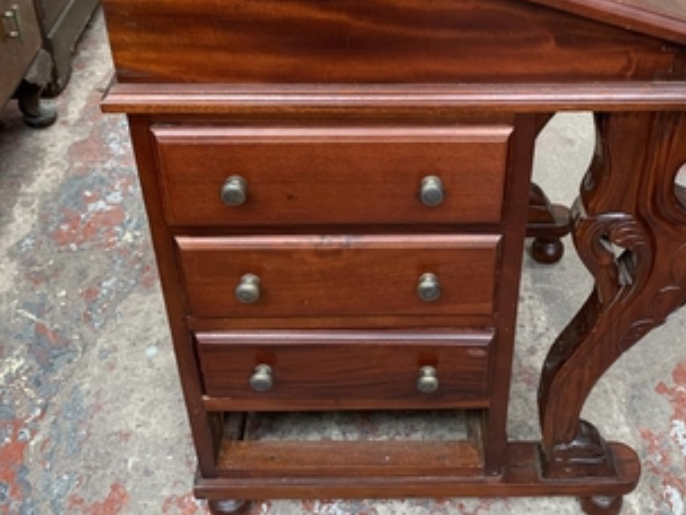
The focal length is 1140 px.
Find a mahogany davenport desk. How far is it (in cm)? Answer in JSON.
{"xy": [382, 102], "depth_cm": 106.9}
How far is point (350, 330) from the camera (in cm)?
126.7
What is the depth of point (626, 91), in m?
1.082
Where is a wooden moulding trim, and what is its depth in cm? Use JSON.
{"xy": [423, 98], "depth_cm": 107.1}
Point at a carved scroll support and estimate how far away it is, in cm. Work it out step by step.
Pixel: (628, 278)
Edge pixels: (583, 509), (664, 116)
Size in pixels = sqrt((664 - 583)**2 + (509 - 116)**2) = 401 px
Real size ~ 42.9 cm
Depth = focal length * real size / size in pixels = 1140 * 42.9 / 401 = 122.0 cm
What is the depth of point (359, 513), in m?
1.438
